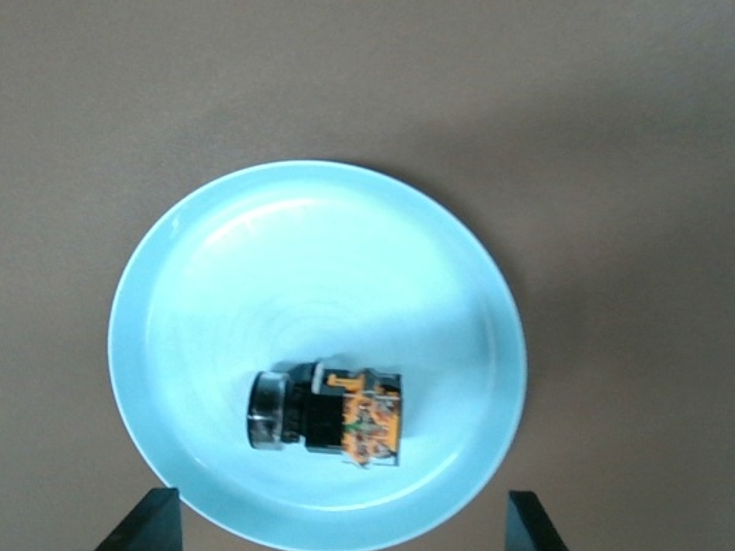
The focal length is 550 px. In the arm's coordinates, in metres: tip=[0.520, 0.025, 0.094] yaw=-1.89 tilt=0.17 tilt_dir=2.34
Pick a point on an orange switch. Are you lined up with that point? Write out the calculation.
Orange switch: at (331, 413)
Going straight down, the gripper lands at: (367, 419)
Error right in the picture ≈ -0.015 m
Error up in the picture ≈ 0.003 m
Picture right, in the arm's axes = (cos(yaw), sin(yaw)) = (cos(-1.89), sin(-1.89)) = (-0.314, -0.949)
Picture up, in the arm's axes = (-sin(yaw), cos(yaw)) = (0.949, -0.314)
Move = error right × picture right + error up × picture up = -0.015 × (-0.314, -0.949) + 0.003 × (0.949, -0.314) = (0.008, 0.013) m
Goal = tip + move = (0.520, 0.025) + (0.008, 0.013) = (0.528, 0.038) m
Distance to move = √(0.008² + 0.013²) = 0.015 m
Lined up (within 0.02 m)? 0.015 < 0.02, so yes
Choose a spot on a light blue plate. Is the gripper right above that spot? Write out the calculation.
Light blue plate: at (316, 249)
Going straight down, the gripper lands at: (367, 419)
Error right in the picture ≈ -0.023 m
Error up in the picture ≈ 0.069 m
Picture right, in the arm's axes = (cos(yaw), sin(yaw)) = (cos(-1.89), sin(-1.89)) = (-0.314, -0.949)
Picture up, in the arm's axes = (-sin(yaw), cos(yaw)) = (0.949, -0.314)
Move = error right × picture right + error up × picture up = -0.023 × (-0.314, -0.949) + 0.069 × (0.949, -0.314) = (0.073, 0.000) m
Goal = tip + move = (0.520, 0.025) + (0.073, 0.000) = (0.593, 0.025) m
Distance to move = √(0.073² + 0.000²) = 0.073 m
Lined up (within 0.02 m)? 0.073 ≥ 0.02, so no
